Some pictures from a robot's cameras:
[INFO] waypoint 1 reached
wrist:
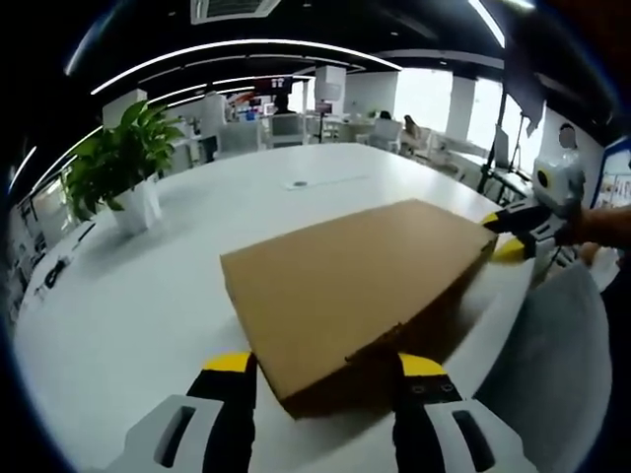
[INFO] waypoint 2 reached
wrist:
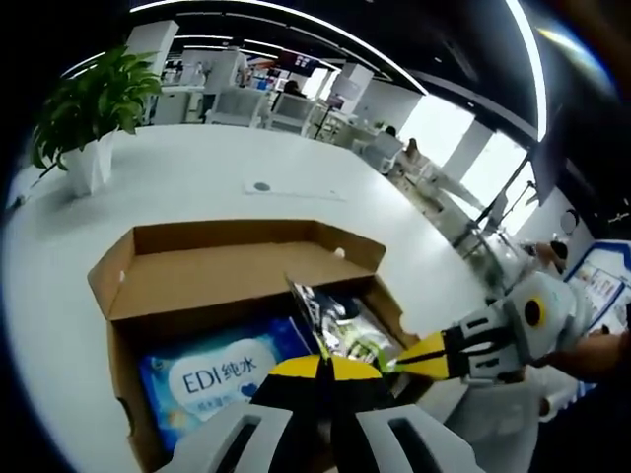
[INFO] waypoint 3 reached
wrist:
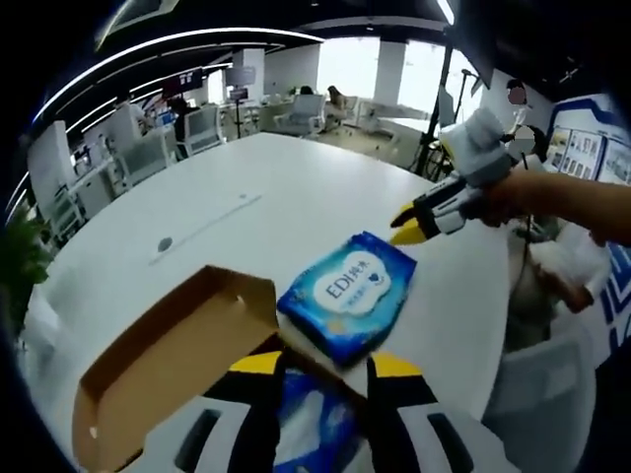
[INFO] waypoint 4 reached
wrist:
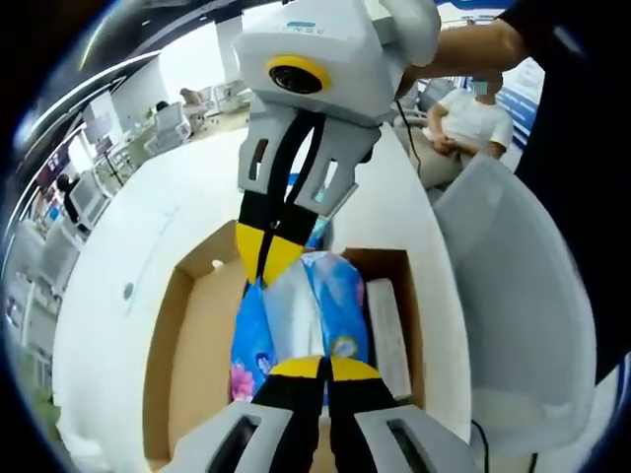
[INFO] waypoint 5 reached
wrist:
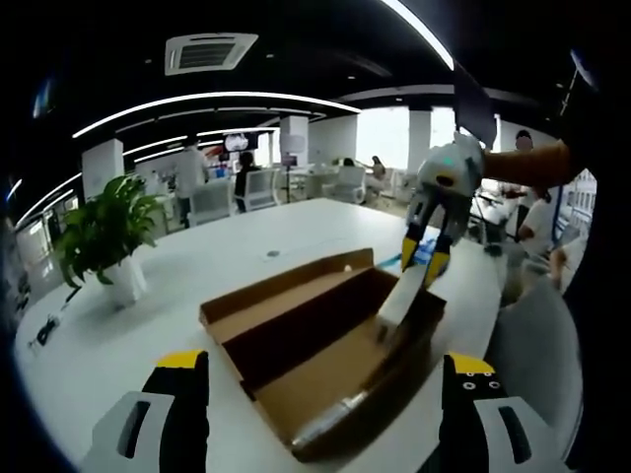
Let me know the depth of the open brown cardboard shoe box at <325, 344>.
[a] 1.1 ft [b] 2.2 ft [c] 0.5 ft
[a] 1.1 ft

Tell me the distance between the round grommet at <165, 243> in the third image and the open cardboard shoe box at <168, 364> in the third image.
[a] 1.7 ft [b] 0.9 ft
[b] 0.9 ft

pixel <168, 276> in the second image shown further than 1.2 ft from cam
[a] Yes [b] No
[b] No

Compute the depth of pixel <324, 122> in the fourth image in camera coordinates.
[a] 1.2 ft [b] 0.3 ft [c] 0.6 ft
[b] 0.3 ft

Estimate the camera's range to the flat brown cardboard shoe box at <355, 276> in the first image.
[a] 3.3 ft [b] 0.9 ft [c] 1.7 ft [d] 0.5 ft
[d] 0.5 ft

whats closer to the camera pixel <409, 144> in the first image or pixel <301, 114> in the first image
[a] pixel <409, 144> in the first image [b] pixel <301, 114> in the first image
[b] pixel <301, 114> in the first image

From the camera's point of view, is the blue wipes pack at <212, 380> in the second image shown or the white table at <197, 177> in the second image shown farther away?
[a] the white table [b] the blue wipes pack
[a] the white table

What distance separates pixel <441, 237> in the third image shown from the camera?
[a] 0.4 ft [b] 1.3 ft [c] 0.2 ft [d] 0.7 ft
[b] 1.3 ft

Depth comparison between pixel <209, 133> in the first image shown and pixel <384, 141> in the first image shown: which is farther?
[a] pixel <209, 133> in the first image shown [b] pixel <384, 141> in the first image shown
[b] pixel <384, 141> in the first image shown

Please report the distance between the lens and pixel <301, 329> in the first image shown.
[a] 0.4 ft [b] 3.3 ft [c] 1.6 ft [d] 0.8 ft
[a] 0.4 ft

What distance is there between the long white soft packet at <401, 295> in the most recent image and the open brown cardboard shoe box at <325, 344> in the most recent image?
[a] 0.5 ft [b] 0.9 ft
[a] 0.5 ft

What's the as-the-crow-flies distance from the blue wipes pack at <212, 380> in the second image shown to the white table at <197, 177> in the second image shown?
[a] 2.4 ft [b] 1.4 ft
[b] 1.4 ft

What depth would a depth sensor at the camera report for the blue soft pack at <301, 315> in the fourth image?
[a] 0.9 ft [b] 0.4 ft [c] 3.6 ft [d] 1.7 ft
[b] 0.4 ft

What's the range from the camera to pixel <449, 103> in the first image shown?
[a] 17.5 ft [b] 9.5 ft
[b] 9.5 ft

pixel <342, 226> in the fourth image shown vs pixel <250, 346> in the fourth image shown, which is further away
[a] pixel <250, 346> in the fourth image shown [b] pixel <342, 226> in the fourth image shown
[b] pixel <342, 226> in the fourth image shown

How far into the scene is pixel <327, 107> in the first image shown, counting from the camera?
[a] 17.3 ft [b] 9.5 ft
[b] 9.5 ft

